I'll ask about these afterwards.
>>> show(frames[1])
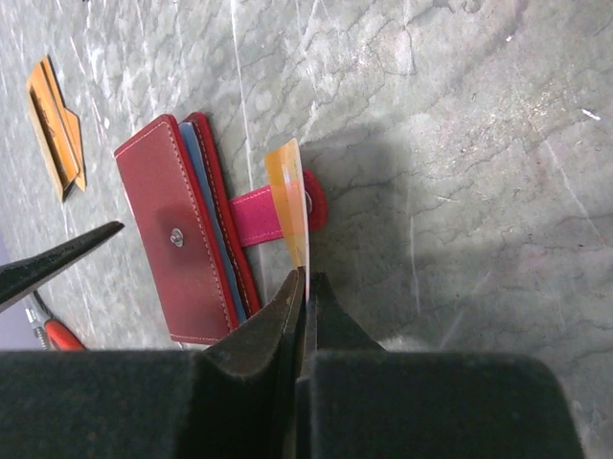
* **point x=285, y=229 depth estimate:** 156 mm.
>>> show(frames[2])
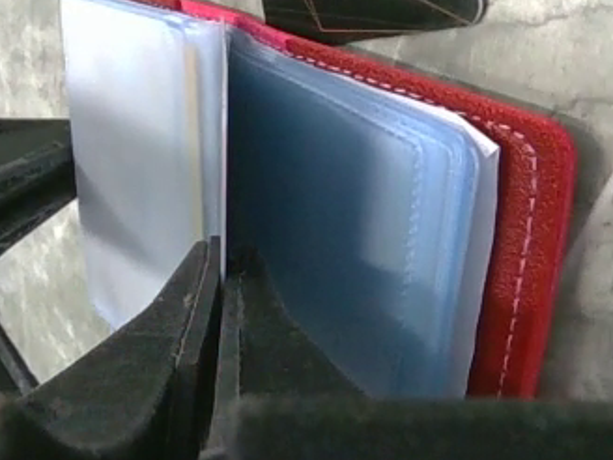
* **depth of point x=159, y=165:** 174 mm.
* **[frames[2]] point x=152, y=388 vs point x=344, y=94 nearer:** Point x=152, y=388.
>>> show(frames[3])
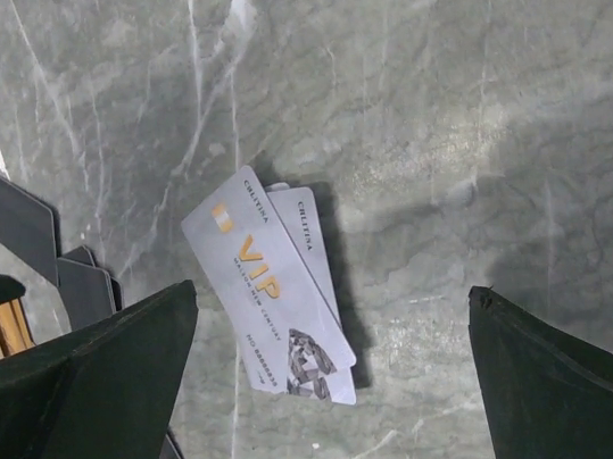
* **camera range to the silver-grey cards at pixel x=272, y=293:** 199 mm.
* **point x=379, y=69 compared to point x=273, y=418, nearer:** Point x=379, y=69.
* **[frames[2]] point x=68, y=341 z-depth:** 314 mm.
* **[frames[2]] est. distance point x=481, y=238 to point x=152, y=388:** 50 mm.
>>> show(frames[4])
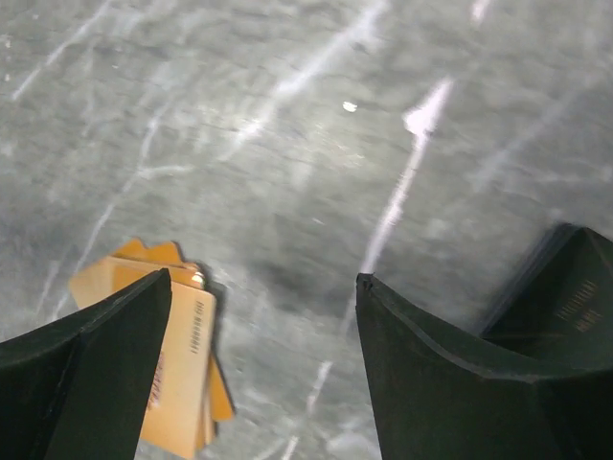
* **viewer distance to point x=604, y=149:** 135 mm.
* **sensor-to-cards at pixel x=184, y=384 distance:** 190 mm.
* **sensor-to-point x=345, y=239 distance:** 162 mm.
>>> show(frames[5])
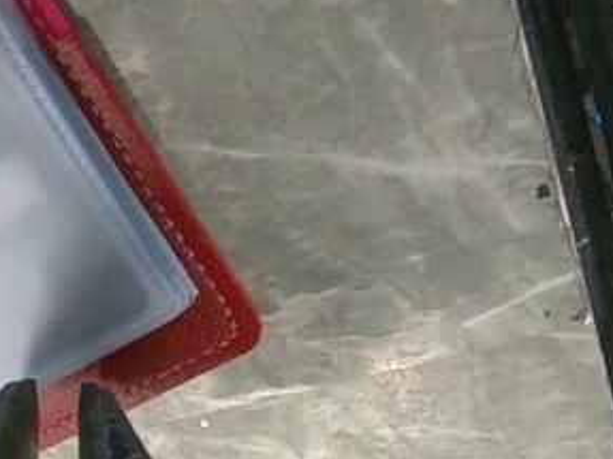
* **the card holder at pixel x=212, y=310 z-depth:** 151 mm.
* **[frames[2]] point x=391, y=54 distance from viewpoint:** 129 mm.
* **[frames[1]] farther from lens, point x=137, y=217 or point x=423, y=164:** Point x=137, y=217.
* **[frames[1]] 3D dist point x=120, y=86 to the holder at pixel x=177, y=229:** 104 mm.
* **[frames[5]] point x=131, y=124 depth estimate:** 141 mm.
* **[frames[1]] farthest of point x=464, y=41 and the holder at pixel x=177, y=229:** The holder at pixel x=177, y=229.
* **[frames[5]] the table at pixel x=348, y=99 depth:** 140 mm.
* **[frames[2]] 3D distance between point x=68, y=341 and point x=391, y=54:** 225 mm.
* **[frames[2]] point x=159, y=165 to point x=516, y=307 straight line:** 89 mm.
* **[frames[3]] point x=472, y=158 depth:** 143 mm.
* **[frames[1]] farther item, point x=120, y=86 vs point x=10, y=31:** Point x=10, y=31.
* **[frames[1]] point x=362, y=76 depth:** 122 mm.
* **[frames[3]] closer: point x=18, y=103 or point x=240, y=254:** Point x=240, y=254.
